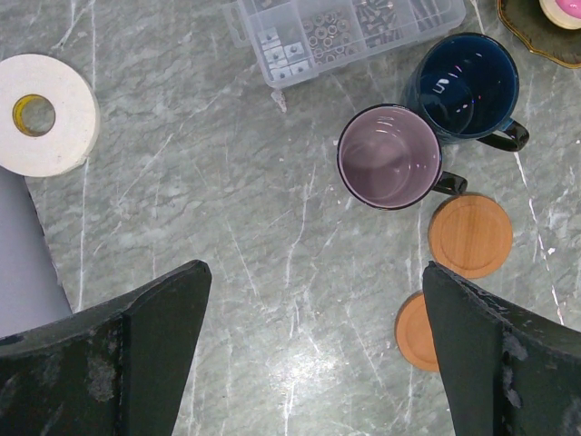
If you had to nudge the mauve mug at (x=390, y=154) out of the gripper's reach, which direction, right or left, in the camera frame would you nudge it? Answer: right
After giving the photo a quarter turn to the left, is the gripper above or below the mauve mug? Answer: below
